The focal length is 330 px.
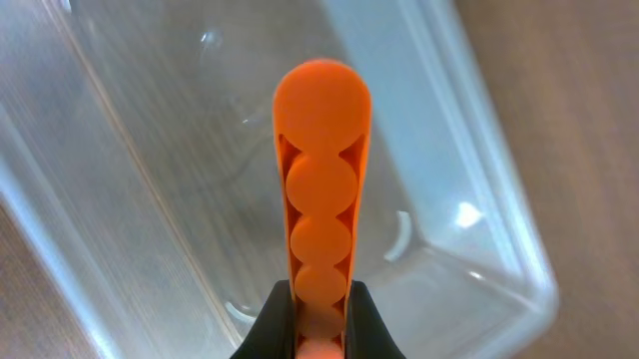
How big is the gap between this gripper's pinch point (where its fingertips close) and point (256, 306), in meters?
0.157

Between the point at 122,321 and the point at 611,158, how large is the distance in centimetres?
41.4

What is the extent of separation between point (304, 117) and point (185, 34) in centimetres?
19.8

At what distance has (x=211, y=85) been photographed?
22.4 cm

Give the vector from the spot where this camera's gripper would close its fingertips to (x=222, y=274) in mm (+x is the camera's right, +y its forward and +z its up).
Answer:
(-67, 135, -34)

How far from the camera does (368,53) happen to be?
0.240 metres

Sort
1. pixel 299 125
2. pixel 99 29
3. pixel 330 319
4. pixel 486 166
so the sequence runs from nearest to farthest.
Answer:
pixel 299 125 → pixel 330 319 → pixel 99 29 → pixel 486 166

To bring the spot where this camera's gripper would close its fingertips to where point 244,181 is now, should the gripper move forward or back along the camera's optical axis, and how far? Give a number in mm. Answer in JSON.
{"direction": "forward", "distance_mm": 135}

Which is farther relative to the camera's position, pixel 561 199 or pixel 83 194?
pixel 561 199

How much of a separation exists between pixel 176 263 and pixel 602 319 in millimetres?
363

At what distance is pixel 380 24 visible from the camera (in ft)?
0.790

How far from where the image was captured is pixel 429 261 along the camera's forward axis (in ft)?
0.840

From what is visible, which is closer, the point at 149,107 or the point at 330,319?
the point at 330,319

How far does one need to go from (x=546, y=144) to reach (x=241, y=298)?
0.276m

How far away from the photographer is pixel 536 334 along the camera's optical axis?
275mm

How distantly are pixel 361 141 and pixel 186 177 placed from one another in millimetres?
185

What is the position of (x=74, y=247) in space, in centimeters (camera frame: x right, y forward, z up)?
(-16.1, 21.3, -4.6)

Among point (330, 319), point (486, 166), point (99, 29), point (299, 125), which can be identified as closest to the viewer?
point (299, 125)

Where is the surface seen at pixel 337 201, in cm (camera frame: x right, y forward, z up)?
(0.5, 7.2, -0.5)

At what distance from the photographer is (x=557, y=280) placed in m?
0.277

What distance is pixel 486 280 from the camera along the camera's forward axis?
0.870 feet

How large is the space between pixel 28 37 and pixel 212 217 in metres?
0.162

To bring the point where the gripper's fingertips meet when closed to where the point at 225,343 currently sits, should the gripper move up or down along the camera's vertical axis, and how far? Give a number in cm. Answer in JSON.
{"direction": "down", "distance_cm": 8.4}

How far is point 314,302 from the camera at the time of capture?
8.3 cm

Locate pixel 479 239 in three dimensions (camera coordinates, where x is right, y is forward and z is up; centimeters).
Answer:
(13.3, 26.3, -5.0)

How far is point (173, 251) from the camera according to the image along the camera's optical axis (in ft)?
0.733

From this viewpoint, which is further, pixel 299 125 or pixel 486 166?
pixel 486 166
